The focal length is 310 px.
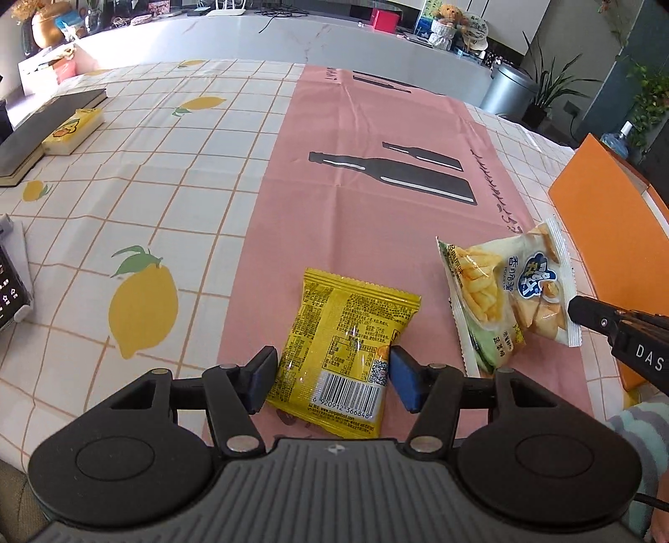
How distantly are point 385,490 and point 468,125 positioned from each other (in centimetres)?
49.8

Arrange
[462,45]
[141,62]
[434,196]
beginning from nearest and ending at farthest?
[434,196], [141,62], [462,45]

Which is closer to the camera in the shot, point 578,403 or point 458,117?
point 578,403

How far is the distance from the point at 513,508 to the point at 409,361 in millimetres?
90

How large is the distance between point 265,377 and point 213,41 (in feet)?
5.83

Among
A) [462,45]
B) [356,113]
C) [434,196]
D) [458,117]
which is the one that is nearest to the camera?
[434,196]

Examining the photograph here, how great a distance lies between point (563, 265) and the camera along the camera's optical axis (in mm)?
170

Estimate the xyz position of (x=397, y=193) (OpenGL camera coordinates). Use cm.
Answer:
(5.7, 7.9, -27.5)

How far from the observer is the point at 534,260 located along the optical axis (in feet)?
0.58

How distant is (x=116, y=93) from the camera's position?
0.32 metres

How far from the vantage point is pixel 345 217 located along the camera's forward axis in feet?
0.80

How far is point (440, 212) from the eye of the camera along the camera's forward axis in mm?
273

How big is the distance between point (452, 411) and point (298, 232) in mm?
177

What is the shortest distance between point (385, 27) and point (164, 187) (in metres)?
1.72

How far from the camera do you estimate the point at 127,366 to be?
14.4 centimetres

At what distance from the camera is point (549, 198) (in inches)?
14.13

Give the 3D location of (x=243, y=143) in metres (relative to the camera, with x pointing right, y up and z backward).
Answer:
(-0.090, 0.134, -0.277)

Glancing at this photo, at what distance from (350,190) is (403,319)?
0.15 metres

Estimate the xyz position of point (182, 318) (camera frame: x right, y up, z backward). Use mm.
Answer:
(-93, -23, -171)

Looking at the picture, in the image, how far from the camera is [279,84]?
0.36m

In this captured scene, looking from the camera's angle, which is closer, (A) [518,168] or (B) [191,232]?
(B) [191,232]

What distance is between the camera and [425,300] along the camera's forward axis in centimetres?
21.4

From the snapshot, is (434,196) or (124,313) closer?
(124,313)
